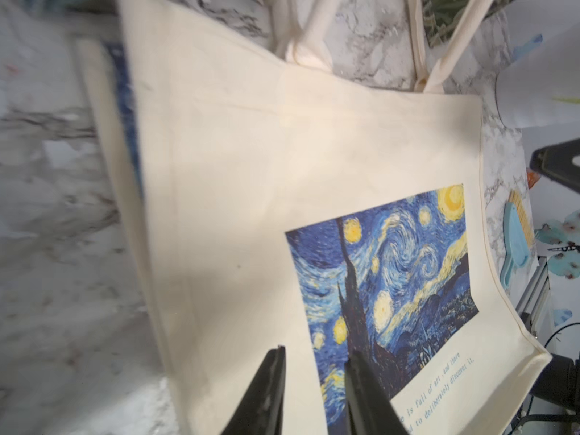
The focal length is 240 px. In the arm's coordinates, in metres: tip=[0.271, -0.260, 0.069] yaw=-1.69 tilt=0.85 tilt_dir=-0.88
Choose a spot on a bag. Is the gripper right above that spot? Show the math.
Bag: at (319, 248)
Spot straight below the gripper: (260, 330)
Gap right in the picture ≈ 0.035 m
Gap up in the picture ≈ 0.041 m
Picture right, in the arm's axes = (cos(yaw), sin(yaw)) = (cos(-1.69), sin(-1.69)) = (-0.119, -0.993)
Picture up, in the arm's axes = (-sin(yaw), cos(yaw)) = (0.993, -0.119)
Move = gap right * picture right + gap up * picture up = 0.035 * (-0.119, -0.993) + 0.041 * (0.993, -0.119) = (0.037, -0.040) m
New position = tip + move = (0.271, -0.260) + (0.037, -0.040) = (0.308, -0.300) m
Distance to move = sqrt(0.037^2 + (-0.040)^2) = 0.054 m
Lined up (within 0.02 m)? 0.054 >= 0.02, so no
